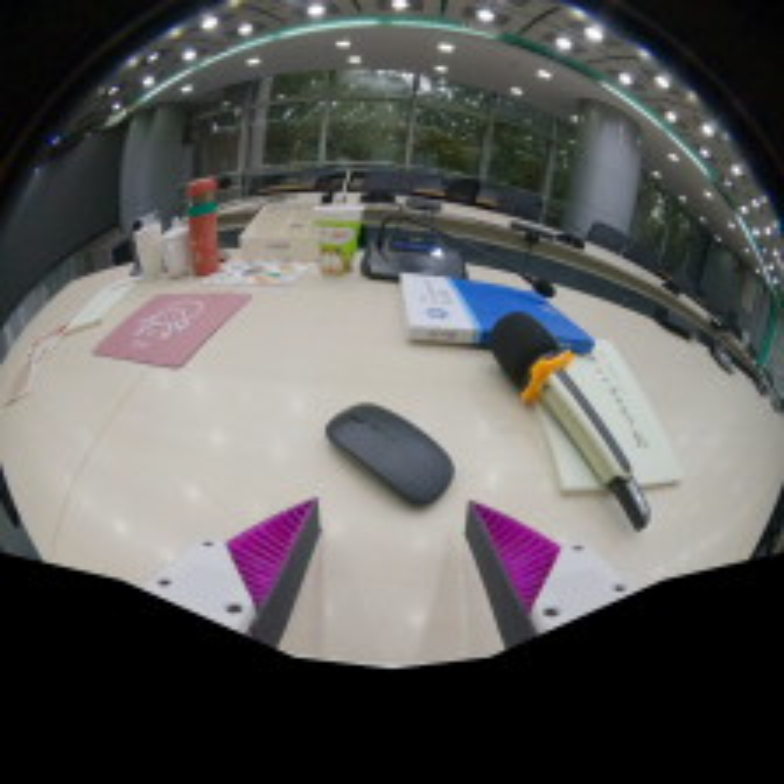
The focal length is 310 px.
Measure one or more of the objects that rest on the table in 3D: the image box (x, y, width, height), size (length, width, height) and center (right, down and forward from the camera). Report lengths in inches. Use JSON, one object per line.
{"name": "black computer mouse", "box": [326, 402, 129, 102], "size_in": [4.0, 1.9, 1.0], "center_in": [-0.1, 1.9, 9.4]}

